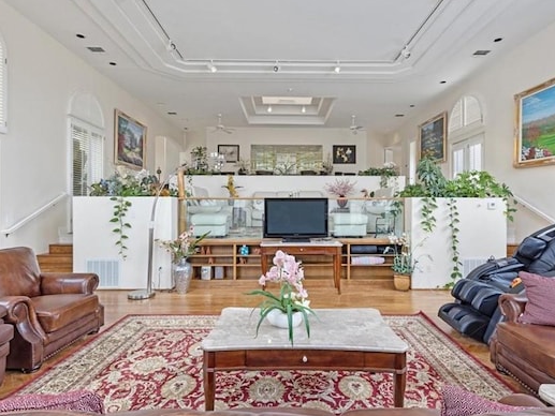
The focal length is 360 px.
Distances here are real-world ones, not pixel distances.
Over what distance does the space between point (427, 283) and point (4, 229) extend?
223 inches

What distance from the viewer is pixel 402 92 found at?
740cm

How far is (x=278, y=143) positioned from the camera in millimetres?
11664

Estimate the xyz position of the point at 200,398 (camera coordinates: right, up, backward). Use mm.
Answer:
(-482, -1197, -2271)

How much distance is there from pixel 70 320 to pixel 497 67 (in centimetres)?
707

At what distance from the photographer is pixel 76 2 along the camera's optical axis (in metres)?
4.35

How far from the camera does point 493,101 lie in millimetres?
6170

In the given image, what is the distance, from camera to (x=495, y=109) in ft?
20.1

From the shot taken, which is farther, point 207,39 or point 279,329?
point 207,39

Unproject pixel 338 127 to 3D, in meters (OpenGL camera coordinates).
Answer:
(1.92, 2.53, -11.17)

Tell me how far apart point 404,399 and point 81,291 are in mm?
2853

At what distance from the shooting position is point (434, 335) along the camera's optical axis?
330 cm

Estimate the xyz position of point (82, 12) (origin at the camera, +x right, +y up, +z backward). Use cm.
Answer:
(-243, 244, -458)

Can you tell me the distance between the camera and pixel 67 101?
5.93 metres

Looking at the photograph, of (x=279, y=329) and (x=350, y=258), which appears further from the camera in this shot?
(x=350, y=258)

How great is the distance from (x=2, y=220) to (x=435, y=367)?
5.12m

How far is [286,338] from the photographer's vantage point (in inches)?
82.8

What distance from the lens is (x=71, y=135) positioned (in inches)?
239

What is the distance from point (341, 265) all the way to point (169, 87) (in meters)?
4.95

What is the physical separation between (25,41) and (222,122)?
594 cm

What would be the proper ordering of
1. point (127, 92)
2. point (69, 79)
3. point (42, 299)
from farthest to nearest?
1. point (127, 92)
2. point (69, 79)
3. point (42, 299)

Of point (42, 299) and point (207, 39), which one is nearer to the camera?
point (42, 299)

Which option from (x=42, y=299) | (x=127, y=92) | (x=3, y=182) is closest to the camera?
(x=42, y=299)
